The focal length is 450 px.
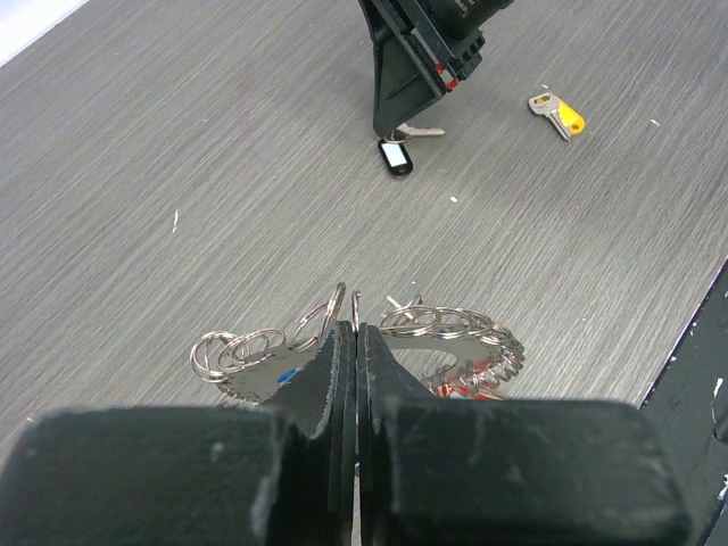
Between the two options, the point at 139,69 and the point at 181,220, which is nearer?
the point at 181,220

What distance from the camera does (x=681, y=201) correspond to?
343 millimetres

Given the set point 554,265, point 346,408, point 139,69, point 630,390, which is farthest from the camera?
point 139,69

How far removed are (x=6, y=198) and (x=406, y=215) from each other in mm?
380

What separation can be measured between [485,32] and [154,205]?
1.168 feet

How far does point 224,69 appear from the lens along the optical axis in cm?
45.5

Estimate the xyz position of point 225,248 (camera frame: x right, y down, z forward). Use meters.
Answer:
(-0.116, -0.022, 0.371)

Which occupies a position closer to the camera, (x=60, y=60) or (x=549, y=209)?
(x=549, y=209)

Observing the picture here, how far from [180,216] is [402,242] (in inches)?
7.70

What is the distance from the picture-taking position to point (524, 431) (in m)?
0.033

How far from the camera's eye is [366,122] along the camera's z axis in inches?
16.02

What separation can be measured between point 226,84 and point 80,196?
0.176 meters

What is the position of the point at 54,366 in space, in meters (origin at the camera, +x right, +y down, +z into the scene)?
(-0.244, 0.072, 0.346)

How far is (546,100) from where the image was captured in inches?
15.39

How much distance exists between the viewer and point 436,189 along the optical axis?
1.217 ft

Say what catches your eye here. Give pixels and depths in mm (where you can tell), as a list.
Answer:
- keyring (478, 341)
- key (398, 154): 384 mm

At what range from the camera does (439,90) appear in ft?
1.039

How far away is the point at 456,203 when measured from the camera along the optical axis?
363 millimetres
